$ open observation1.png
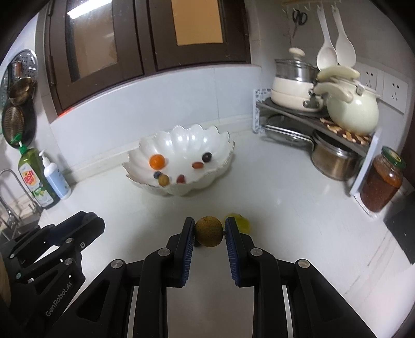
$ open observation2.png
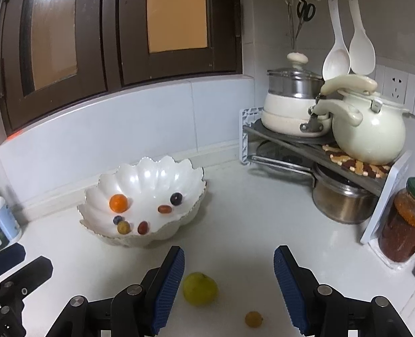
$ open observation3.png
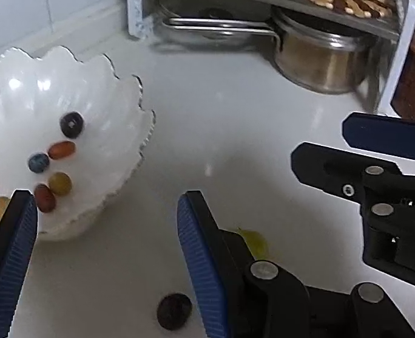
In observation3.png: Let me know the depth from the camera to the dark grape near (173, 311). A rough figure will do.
264 mm
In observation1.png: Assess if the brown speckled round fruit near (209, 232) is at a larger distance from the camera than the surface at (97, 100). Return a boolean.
False
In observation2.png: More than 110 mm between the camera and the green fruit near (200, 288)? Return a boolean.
True
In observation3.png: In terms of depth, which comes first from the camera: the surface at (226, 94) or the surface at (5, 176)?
The surface at (5, 176)
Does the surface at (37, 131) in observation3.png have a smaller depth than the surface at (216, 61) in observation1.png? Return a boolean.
True
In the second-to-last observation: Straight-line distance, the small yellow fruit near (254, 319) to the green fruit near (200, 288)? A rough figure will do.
81 mm
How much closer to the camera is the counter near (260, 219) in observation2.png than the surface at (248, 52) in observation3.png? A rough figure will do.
183 mm
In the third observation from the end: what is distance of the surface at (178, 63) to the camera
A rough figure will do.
431 mm
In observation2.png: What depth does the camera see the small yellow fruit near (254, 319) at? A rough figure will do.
205 mm
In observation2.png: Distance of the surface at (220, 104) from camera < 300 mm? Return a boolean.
False
